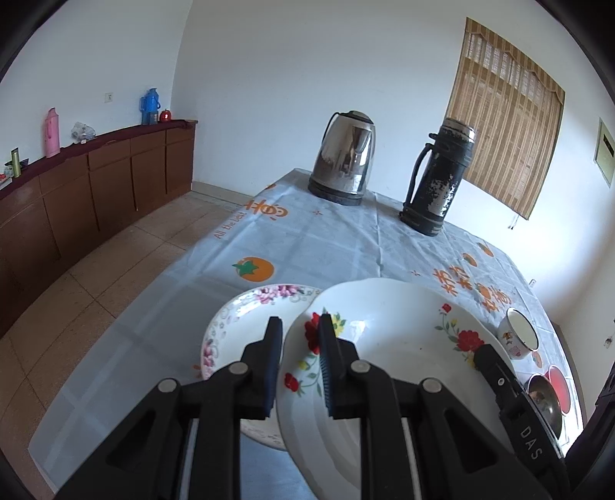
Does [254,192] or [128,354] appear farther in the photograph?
[254,192]

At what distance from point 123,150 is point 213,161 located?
3.216 feet

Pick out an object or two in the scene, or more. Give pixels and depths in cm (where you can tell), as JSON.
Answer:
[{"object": "pink-flowered plate", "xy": [246, 312], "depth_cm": 23.6}, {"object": "brown sideboard", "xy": [92, 185]}, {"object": "deep plate", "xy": [400, 346], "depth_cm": 14.8}, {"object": "tablecloth", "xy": [315, 246], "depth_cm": 40.8}]

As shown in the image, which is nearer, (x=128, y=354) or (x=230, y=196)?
(x=128, y=354)

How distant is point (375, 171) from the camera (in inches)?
67.67

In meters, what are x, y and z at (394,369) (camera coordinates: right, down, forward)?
(0.063, 0.071, 0.137)

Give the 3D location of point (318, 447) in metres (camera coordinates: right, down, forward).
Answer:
(0.009, 0.088, 0.086)

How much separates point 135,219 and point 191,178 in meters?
0.835

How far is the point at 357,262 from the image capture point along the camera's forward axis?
39.7 centimetres

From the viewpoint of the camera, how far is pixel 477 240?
2.331ft

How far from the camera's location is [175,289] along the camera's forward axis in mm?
263

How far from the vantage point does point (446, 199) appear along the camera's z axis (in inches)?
20.59

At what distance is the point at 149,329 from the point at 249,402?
0.687 ft

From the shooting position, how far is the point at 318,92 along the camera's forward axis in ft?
4.885

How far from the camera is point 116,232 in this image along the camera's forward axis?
58.46 inches

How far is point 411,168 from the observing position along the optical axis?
5.296 ft

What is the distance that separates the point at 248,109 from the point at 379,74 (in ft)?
3.719

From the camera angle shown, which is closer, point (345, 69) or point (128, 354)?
point (128, 354)
